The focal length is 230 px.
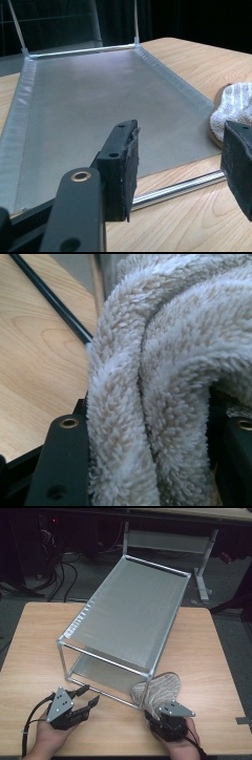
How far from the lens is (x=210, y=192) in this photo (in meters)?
0.19

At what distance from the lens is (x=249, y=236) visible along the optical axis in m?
0.15

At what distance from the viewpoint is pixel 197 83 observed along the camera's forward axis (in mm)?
384

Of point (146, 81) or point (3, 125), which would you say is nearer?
point (3, 125)

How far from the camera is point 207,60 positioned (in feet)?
1.58

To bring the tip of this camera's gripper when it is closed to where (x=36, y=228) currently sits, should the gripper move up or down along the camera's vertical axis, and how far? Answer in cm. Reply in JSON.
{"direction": "down", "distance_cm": 2.1}

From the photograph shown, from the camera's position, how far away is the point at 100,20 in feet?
6.52

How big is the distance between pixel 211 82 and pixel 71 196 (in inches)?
14.76

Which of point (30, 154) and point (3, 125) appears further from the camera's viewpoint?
point (3, 125)

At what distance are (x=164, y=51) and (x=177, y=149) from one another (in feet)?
1.27

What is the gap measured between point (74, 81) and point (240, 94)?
0.29 m

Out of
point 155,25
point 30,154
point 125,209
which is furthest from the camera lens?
point 155,25

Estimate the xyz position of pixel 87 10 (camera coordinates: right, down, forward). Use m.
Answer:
(-0.282, -0.874, 1.770)

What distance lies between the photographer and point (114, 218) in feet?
0.26

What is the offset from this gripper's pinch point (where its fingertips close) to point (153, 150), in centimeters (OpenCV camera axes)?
(0.5, 1.9, 13.5)

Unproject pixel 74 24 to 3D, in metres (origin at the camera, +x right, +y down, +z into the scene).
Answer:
(-0.384, -0.765, 1.790)

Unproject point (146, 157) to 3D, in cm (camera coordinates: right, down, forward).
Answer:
(2.2, 3.3, 23.7)

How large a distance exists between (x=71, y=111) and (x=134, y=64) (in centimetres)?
21.3

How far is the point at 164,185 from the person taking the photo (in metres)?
0.20

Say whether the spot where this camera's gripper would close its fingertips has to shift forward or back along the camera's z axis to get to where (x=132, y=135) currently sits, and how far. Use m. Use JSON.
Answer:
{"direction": "back", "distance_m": 0.018}

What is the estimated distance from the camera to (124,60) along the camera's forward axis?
0.52 m

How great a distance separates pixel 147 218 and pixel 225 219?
6.1cm

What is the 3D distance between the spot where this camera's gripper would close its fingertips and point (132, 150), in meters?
0.03

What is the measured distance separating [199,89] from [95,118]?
17.7cm

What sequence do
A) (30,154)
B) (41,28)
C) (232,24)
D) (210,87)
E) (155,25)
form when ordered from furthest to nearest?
1. (41,28)
2. (155,25)
3. (232,24)
4. (210,87)
5. (30,154)

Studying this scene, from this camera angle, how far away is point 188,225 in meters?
0.17

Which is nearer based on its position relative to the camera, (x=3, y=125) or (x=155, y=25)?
(x=3, y=125)
